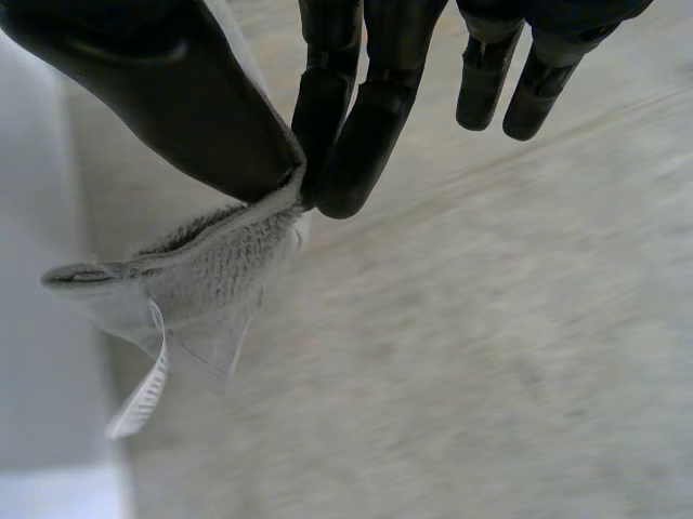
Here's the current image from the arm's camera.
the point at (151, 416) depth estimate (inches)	23.9
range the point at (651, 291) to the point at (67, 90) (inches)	42.3
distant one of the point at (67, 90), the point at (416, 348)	point at (67, 90)
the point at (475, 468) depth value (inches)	21.3
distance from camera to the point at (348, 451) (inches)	22.2
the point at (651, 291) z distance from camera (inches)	23.3
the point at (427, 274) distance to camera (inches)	24.9
